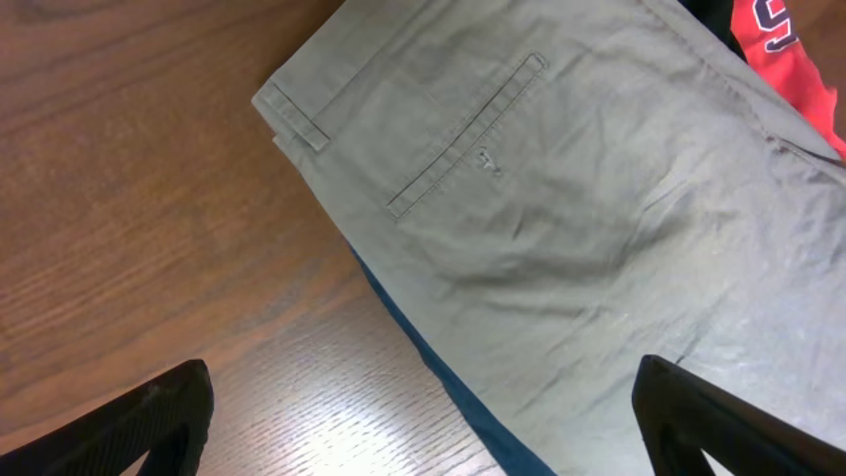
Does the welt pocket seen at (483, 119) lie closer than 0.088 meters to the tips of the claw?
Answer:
No
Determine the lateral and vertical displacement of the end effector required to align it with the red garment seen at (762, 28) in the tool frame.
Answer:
Right 0.255 meters, up 0.081 meters
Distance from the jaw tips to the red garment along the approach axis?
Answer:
0.284 meters
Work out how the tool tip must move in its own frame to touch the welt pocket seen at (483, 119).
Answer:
Right 0.039 meters, up 0.025 meters, forward 0.208 meters
